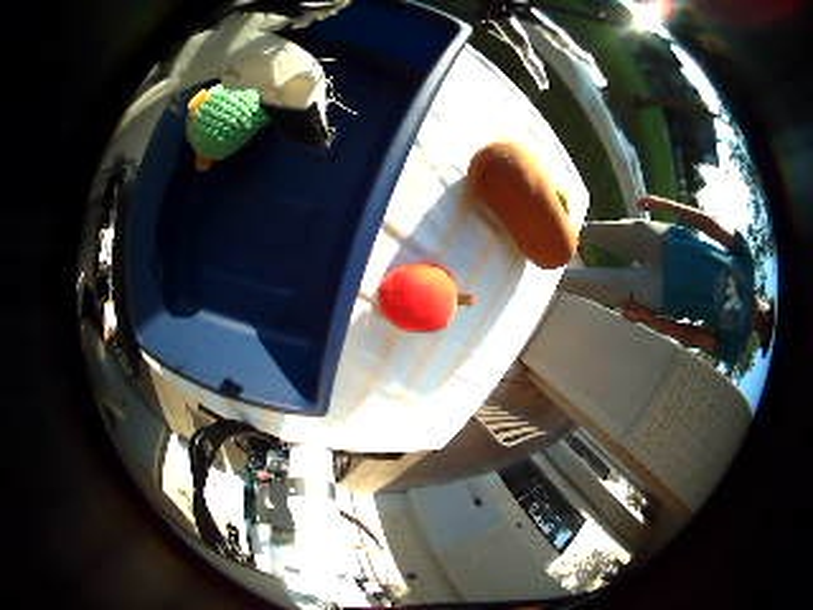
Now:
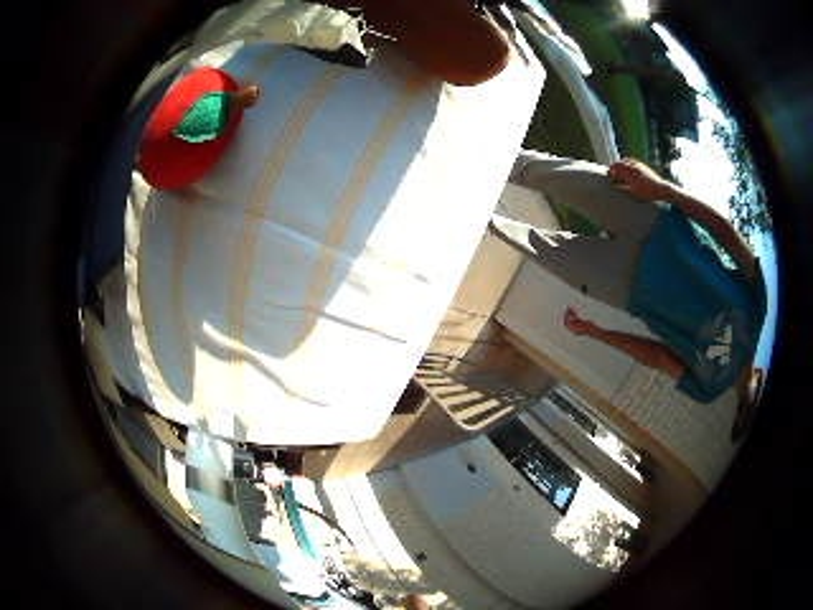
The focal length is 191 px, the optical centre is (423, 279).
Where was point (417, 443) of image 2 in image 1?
[432, 470]
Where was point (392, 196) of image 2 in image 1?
[496, 321]
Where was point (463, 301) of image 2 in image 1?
hidden
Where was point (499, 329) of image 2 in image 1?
[523, 369]
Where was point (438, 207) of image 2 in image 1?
[514, 322]
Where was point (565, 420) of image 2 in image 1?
[578, 463]
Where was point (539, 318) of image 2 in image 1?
[563, 364]
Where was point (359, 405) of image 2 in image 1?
[446, 424]
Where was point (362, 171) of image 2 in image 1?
[487, 312]
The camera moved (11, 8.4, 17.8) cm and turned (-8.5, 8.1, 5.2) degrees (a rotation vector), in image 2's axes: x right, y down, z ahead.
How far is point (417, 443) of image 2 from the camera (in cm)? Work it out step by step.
In image 1: (432, 470)
Lens distortion: too large to triangulate
Estimated depth ≈ 203.1 cm
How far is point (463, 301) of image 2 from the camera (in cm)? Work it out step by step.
In image 1: hidden, so can't triangulate
Estimated depth ≈ 135.3 cm
